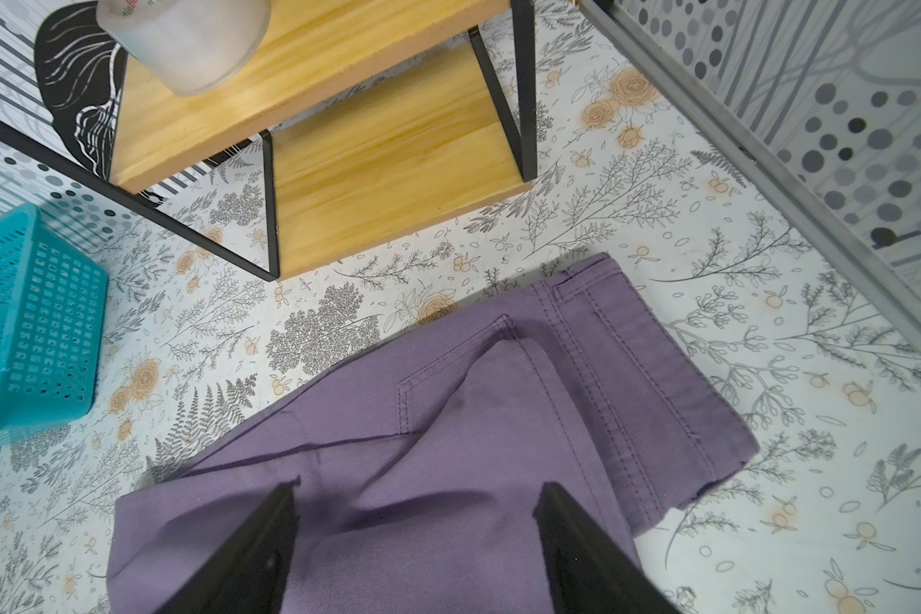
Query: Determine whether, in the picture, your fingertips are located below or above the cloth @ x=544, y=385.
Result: below
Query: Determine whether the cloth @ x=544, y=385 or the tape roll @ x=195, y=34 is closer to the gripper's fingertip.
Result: the cloth
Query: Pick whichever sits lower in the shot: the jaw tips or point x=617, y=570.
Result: point x=617, y=570
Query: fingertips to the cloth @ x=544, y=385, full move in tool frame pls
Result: right by 8.6 cm; down by 6.7 cm; forward by 12.9 cm
